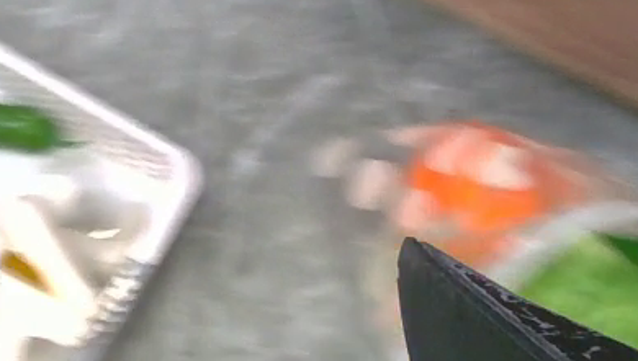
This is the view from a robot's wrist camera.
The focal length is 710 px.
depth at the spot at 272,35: 506 mm
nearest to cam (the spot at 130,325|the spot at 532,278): the spot at 532,278
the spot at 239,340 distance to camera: 455 mm
